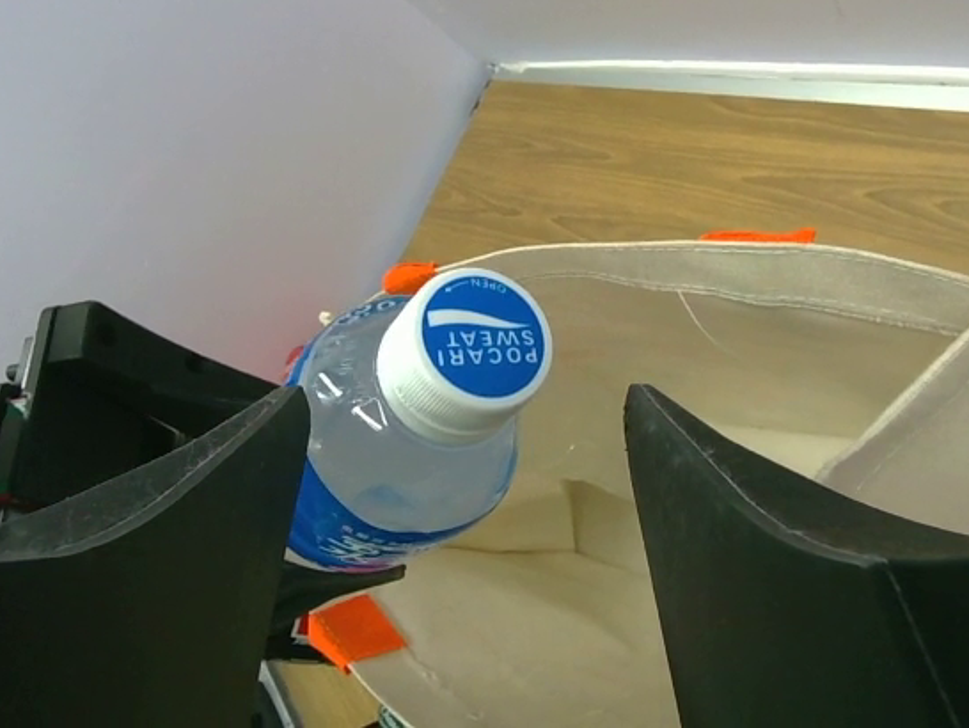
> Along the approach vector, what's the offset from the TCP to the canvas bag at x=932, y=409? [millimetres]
Moving straight along its axis, the tool tip reaches the level of the canvas bag at x=932, y=409 after 13 mm.
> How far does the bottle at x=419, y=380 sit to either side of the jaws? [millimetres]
The arm's lateral step to align the jaws with the bottle at x=419, y=380 is 7 mm to the left.
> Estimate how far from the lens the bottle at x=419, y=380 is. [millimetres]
The bottle at x=419, y=380 is at a depth of 126 mm.
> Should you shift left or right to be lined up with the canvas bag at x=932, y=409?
Relative to my fingers, the canvas bag at x=932, y=409 is on my right.
